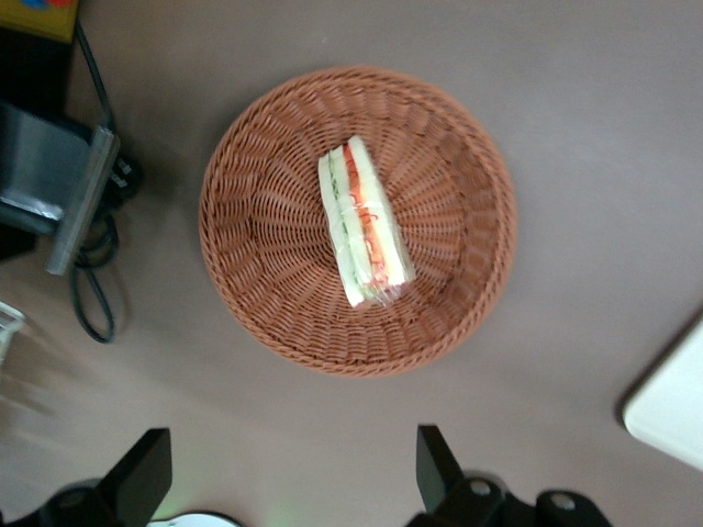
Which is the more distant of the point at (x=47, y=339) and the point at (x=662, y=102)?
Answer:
point at (x=47, y=339)
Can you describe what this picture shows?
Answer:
A wrapped sandwich lies in a round woven basket on a grey surface, with a dark cable and equipment at the left and black gripper parts along the bottom edge.
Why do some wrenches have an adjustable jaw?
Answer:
So that one wrench can fit nuts and bolts of different sizes.
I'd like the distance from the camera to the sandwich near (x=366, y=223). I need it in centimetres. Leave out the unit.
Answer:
34.6
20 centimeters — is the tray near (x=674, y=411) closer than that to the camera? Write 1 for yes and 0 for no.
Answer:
0
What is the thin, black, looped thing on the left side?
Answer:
A cable
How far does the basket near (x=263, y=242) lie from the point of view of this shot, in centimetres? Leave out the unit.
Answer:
45.0
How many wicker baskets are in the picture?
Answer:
One
